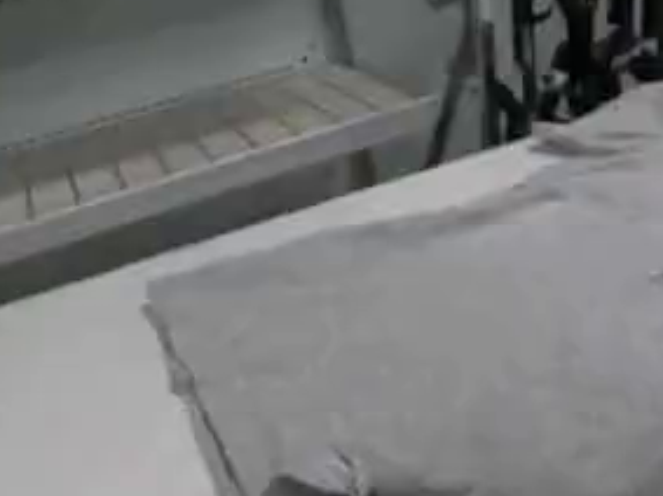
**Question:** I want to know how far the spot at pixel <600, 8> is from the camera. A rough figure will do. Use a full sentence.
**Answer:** In this image, the depth of the spot at pixel <600, 8> is roughly 4 feet.

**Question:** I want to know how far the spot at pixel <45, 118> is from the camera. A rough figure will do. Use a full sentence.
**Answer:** In this image, the depth of the spot at pixel <45, 118> is roughly 4 feet.

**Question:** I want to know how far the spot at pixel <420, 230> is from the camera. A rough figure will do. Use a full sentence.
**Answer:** In this image, the depth of the spot at pixel <420, 230> is roughly 2 feet.

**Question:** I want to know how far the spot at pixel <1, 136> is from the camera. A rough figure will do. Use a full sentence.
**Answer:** In this image, the depth of the spot at pixel <1, 136> is roughly 4 feet.

